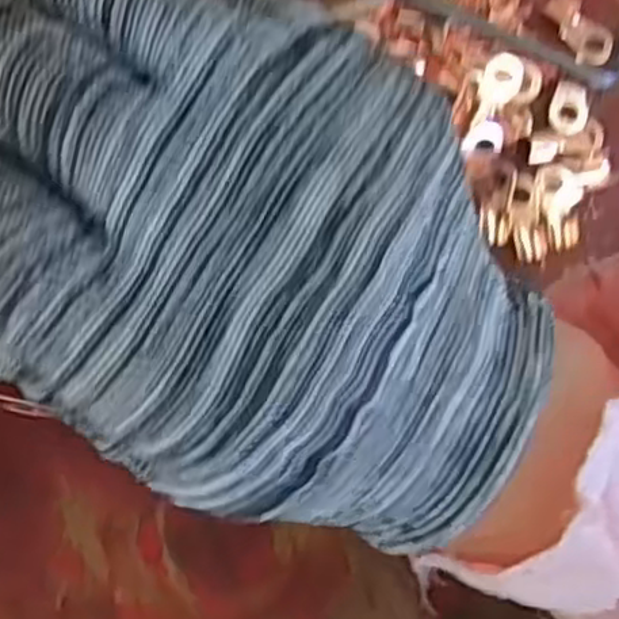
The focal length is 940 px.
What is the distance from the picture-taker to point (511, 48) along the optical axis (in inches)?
11.26

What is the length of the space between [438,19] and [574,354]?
139mm

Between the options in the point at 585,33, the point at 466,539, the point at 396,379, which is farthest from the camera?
the point at 585,33

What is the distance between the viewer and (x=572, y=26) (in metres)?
0.29

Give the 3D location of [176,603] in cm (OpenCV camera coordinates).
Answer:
(-3.8, 8.3, 26.9)

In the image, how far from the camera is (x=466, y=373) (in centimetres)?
16.7

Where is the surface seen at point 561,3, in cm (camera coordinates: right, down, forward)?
(8.0, -9.7, 29.4)

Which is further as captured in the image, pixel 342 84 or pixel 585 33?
pixel 585 33

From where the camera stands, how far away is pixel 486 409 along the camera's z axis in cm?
17.0

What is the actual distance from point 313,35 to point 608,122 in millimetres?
174

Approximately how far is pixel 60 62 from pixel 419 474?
9.2 centimetres

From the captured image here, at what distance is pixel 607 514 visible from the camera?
17.6 centimetres

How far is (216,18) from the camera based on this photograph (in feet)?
0.43

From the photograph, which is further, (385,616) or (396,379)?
(385,616)

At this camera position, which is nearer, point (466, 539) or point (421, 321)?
point (421, 321)

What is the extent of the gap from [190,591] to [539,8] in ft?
0.68

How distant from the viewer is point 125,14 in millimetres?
128

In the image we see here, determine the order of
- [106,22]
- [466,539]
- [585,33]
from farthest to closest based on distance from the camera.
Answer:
1. [585,33]
2. [466,539]
3. [106,22]

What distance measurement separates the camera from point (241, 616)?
0.27 metres

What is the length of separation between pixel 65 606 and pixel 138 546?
26 mm

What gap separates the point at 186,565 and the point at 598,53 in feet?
0.66

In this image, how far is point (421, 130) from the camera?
5.69 inches

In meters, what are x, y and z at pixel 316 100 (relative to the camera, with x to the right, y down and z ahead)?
(0.001, -0.030, 0.135)
